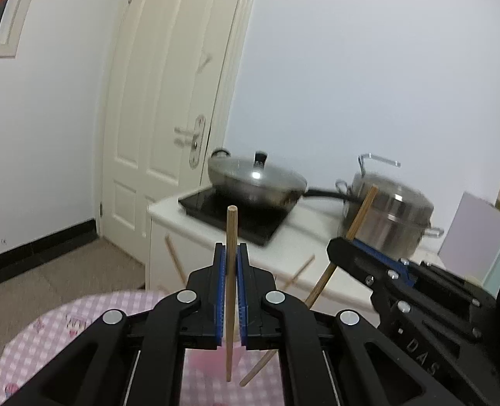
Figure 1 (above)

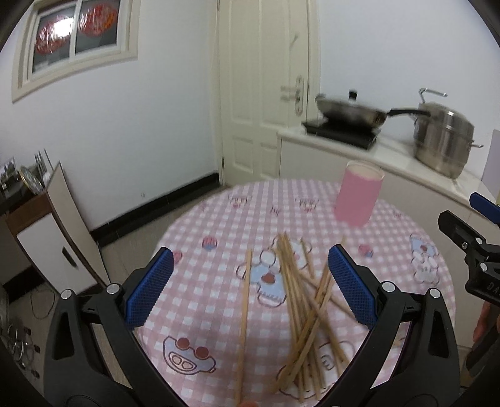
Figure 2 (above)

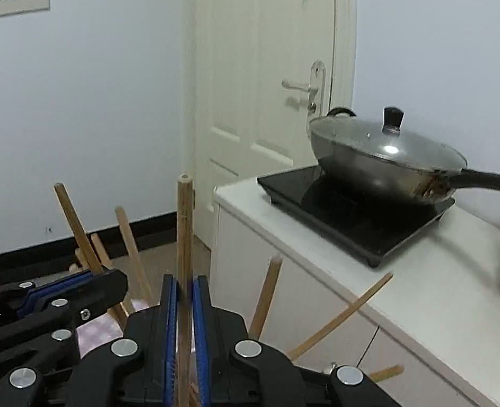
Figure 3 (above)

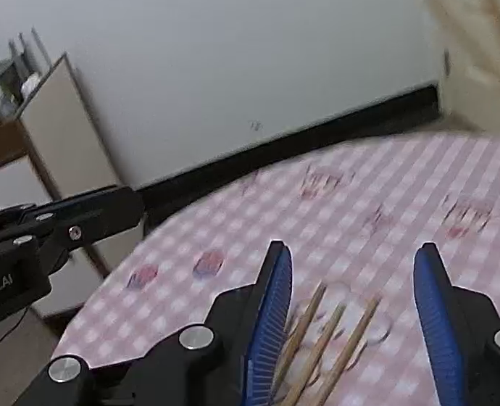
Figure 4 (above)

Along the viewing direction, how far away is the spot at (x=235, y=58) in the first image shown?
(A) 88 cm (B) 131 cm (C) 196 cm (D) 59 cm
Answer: (A) 88 cm
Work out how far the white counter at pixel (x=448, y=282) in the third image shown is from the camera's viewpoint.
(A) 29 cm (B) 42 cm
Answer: (B) 42 cm
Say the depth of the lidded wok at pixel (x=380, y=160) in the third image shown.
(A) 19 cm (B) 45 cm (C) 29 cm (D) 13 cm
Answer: (B) 45 cm
